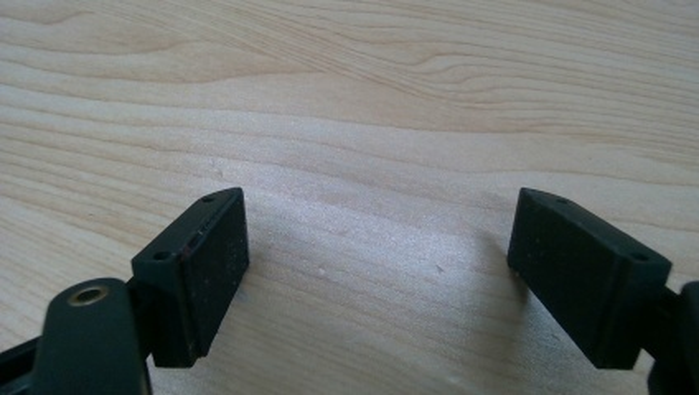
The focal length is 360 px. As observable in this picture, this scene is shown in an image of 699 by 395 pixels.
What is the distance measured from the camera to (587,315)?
0.219 ft

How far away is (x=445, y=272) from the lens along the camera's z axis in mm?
102

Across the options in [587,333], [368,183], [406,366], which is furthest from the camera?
[368,183]

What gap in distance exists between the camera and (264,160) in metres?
0.119

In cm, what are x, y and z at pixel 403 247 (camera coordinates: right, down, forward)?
(1.6, 1.5, 10.5)

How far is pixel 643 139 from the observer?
124 millimetres

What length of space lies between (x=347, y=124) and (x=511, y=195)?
5.9cm

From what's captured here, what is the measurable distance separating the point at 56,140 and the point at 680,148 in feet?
0.703

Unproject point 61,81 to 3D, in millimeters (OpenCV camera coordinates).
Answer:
(-110, -44, 136)

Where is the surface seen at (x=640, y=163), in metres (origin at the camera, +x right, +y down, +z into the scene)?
(0.098, -0.011, 0.119)

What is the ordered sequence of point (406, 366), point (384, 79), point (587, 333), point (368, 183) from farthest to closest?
1. point (384, 79)
2. point (368, 183)
3. point (406, 366)
4. point (587, 333)

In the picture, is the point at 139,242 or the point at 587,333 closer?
the point at 587,333

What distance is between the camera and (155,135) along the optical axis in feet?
0.406

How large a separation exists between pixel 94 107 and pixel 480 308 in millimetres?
147

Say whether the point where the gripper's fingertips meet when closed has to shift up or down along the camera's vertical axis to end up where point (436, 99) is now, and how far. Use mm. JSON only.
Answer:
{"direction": "up", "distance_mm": 42}

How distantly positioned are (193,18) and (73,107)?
6.0cm

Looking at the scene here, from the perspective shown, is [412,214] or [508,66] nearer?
[412,214]

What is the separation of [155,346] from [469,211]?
8.9 centimetres

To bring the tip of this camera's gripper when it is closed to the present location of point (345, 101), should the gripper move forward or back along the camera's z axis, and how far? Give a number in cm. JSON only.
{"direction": "forward", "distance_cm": 1.9}

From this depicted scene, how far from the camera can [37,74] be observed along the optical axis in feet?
0.451

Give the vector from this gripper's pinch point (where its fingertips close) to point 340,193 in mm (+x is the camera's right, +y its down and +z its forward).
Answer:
(-11, -8, 1)

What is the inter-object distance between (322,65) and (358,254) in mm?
78

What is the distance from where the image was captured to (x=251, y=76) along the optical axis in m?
0.137

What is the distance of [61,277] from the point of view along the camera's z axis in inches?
3.97

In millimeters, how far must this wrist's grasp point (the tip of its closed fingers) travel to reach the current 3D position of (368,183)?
12

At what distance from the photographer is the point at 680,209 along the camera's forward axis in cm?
11.1

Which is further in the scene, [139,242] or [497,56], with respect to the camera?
[497,56]
